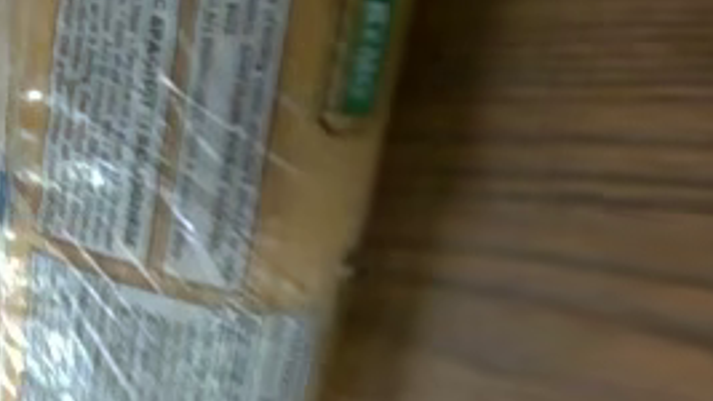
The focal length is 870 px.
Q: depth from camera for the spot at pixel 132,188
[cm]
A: The depth is 12.1 centimeters.
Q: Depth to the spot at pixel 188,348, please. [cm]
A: The depth is 12.7 centimeters.
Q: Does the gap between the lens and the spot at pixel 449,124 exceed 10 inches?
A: No.
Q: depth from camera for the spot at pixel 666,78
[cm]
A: Its depth is about 11.9 centimeters.
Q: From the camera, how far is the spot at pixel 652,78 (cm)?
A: 11.9 centimeters or so.
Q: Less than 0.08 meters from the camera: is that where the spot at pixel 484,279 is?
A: No.
